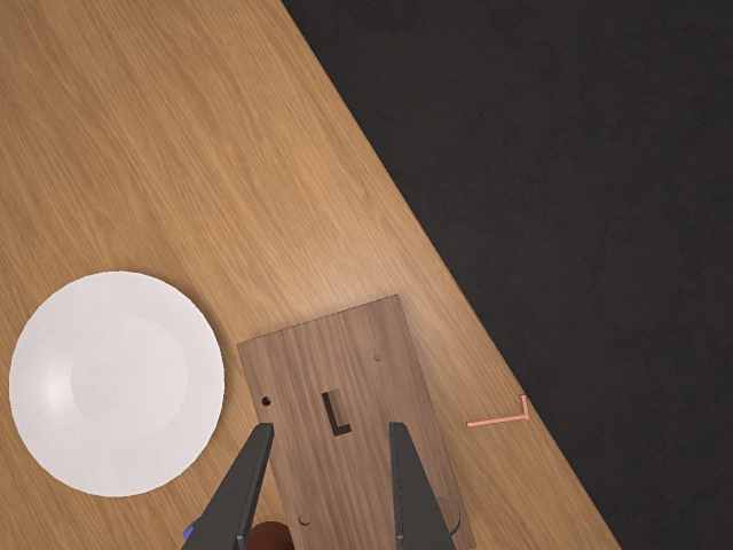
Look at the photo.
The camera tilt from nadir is 4 degrees.
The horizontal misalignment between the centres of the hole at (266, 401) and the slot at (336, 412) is 0.06 m.
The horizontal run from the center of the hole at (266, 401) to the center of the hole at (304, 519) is 0.10 m.
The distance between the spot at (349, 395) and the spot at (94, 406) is 0.26 m.
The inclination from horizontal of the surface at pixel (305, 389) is 0 degrees.
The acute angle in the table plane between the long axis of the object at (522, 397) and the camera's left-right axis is 9 degrees.
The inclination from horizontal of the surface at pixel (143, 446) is 21 degrees.
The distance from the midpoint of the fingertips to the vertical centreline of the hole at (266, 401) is 0.10 m.
